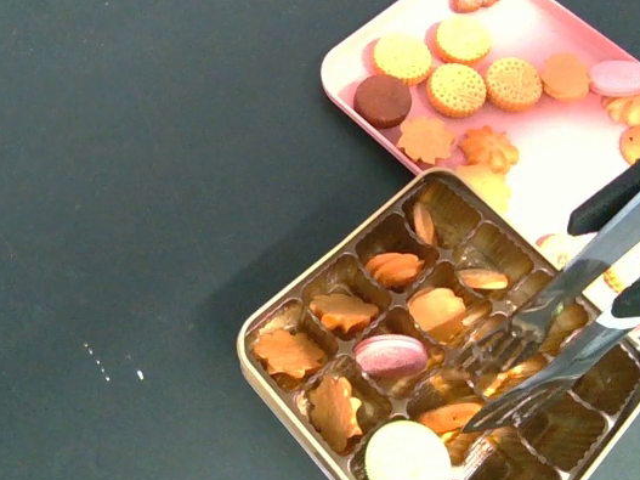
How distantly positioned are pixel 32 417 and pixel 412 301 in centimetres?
24.5

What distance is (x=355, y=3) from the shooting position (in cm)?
46.6

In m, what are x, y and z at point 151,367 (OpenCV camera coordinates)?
(-0.109, 0.082, 0.334)

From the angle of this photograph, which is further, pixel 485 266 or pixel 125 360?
pixel 485 266

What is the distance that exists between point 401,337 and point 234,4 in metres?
0.321

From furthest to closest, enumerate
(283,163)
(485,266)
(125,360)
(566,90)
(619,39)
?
(619,39)
(566,90)
(283,163)
(485,266)
(125,360)

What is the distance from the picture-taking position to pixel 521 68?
0.441 meters

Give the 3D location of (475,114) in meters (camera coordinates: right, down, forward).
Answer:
(0.123, -0.100, 0.429)

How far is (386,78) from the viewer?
1.367 ft

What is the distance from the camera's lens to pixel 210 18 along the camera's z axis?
0.444 m

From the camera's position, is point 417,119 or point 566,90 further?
point 566,90

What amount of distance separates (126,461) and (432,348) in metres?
0.195

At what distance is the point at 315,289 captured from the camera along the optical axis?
32.1cm

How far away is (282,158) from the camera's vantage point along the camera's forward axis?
0.400 m

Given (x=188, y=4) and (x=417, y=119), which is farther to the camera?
(x=188, y=4)

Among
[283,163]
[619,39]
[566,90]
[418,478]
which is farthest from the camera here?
[619,39]

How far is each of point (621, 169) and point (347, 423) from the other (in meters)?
0.299

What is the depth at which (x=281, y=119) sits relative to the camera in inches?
16.25

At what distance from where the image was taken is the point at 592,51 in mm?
466

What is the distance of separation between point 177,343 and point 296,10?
0.985 feet

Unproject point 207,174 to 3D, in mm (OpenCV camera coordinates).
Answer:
(-85, -49, 389)

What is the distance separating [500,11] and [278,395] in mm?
390

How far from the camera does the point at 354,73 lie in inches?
17.07
